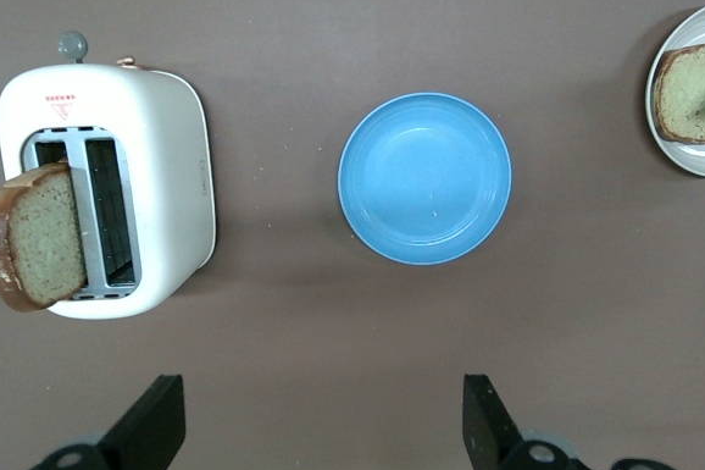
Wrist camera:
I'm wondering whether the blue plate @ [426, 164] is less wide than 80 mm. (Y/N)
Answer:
N
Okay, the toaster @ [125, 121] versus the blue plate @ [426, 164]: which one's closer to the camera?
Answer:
the toaster
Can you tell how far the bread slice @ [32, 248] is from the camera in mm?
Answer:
353 mm
